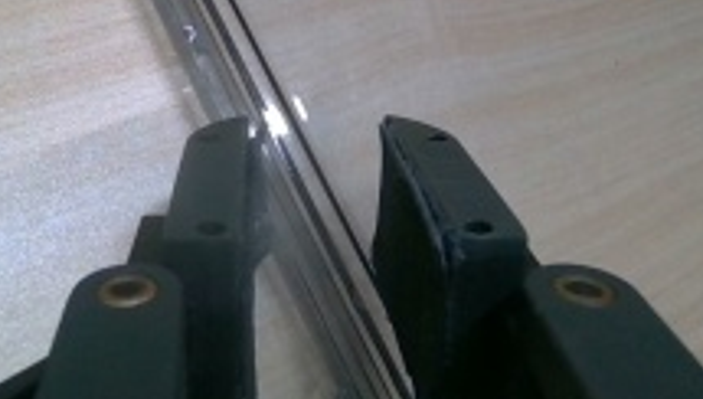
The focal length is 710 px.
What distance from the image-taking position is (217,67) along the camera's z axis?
10.1 centimetres

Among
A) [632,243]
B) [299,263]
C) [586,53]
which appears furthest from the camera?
[586,53]

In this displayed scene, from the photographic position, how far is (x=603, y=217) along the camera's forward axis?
126mm

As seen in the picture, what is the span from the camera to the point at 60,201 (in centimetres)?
10.1

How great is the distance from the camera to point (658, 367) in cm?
6.4

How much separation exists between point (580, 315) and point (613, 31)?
0.106 metres

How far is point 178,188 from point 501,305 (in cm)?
3.7

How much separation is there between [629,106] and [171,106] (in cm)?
9.0

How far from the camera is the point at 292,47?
0.116 metres

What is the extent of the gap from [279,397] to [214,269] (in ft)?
0.128

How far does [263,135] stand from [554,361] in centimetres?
5.1

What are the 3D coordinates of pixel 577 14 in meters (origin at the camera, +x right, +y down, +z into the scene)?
(0.047, -0.040, 0.156)

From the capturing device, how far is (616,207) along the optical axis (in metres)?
0.128

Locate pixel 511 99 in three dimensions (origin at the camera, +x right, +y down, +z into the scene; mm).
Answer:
(28, -18, 129)

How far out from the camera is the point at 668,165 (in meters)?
0.141

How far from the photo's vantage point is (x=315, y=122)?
0.346 ft

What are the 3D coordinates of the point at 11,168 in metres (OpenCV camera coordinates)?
(-0.050, -0.004, 0.099)

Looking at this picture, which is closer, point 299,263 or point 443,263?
point 443,263

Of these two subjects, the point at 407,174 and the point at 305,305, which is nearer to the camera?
the point at 407,174

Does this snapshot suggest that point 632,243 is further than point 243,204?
Yes

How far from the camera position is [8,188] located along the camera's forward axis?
0.098 metres

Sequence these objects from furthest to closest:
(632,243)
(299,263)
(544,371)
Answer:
(632,243) > (299,263) > (544,371)
